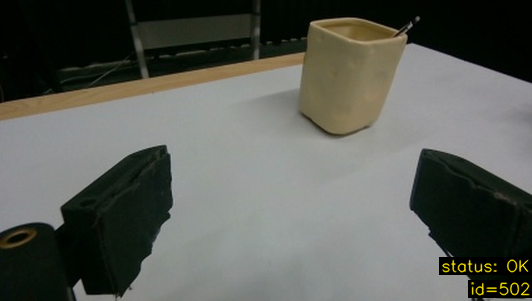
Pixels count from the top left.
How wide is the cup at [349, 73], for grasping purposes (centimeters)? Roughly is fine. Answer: approximately 10 centimeters
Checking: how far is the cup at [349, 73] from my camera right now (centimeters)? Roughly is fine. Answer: approximately 27 centimeters
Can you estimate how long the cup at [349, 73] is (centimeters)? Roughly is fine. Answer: approximately 14 centimeters
